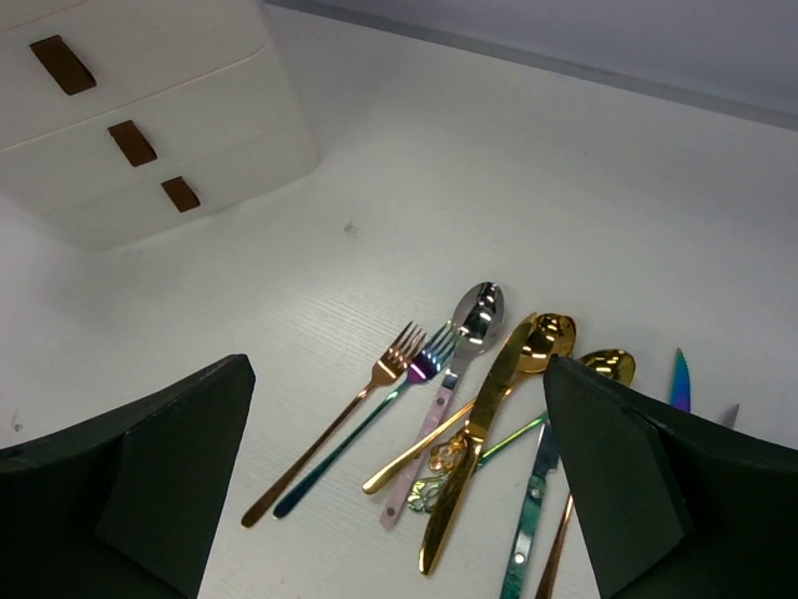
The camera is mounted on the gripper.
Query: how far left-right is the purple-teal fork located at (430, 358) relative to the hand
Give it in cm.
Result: Right by 2.9 cm
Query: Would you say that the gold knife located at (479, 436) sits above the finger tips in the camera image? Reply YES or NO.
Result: NO
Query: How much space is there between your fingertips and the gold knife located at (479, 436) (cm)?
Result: 25.5 cm
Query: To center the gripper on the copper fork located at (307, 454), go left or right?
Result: Left
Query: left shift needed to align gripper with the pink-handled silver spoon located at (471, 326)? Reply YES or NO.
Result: NO
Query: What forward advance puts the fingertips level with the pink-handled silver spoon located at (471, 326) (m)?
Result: 0.167 m
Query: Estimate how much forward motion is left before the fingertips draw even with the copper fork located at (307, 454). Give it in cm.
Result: 8.3 cm
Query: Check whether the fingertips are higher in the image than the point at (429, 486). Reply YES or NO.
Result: YES
